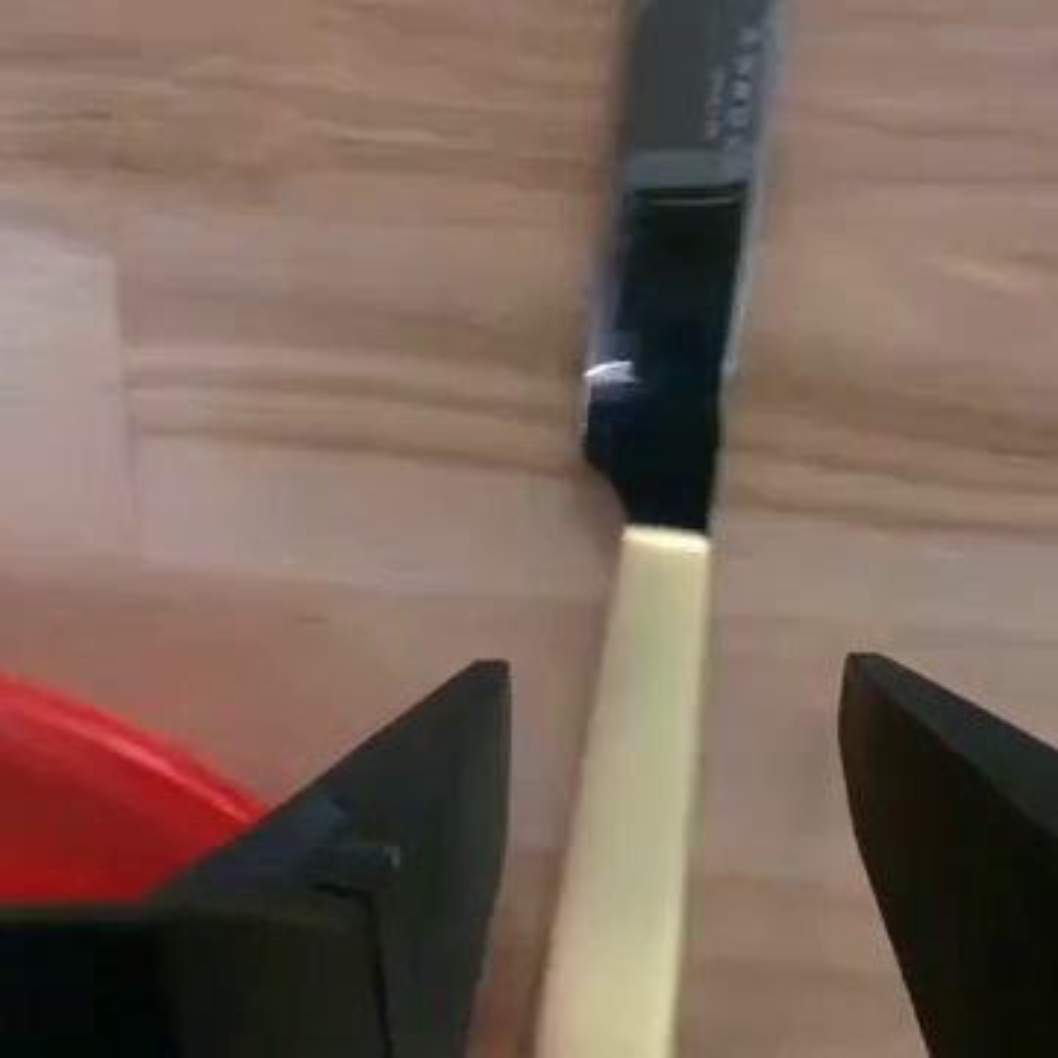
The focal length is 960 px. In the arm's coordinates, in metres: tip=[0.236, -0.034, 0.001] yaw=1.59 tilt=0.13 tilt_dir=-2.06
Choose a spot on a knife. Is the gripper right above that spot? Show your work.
Knife: pixel (636, 677)
Where the gripper would land: (677, 658)
Offset right in the picture ≈ -0.005 m
Offset up in the picture ≈ -0.003 m
Picture right, in the arm's axes = (cos(yaw), sin(yaw)) = (cos(1.59), sin(1.59)) = (-0.019, 1.000)
Picture up, in the arm's axes = (-sin(yaw), cos(yaw)) = (-1.000, -0.019)
Move = offset right × picture right + offset up × picture up = -0.005 × (-0.019, 1.000) + (-0.003) × (-1.000, -0.019) = (0.003, -0.005) m
New position = tip + move = (0.236, -0.034) + (0.003, -0.005) = (0.239, -0.039) m
Length of the move = √(0.003² + (-0.005)²) = 0.006 m
Lined up (within 0.02 m)? 0.006 < 0.02, so yes
